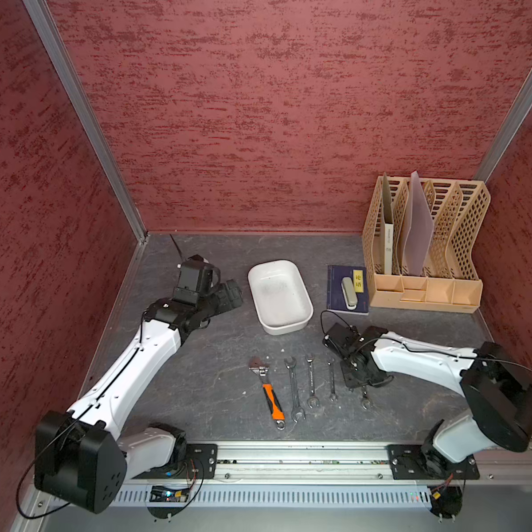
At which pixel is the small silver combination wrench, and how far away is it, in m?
(333, 394), 0.860 m
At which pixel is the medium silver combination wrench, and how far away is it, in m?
(313, 401), 0.842 m
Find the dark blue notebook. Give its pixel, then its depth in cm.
(335, 301), 103.5 cm
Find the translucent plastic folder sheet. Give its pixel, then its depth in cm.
(418, 239), 97.5 cm
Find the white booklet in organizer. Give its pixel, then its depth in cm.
(389, 228), 85.8 cm
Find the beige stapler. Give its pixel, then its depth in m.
(347, 287), 1.035 m
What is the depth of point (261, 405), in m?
0.838
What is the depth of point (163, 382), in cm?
87.6
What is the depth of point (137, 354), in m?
0.491
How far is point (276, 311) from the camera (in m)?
1.007
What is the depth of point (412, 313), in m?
1.020
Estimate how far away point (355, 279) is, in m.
1.092
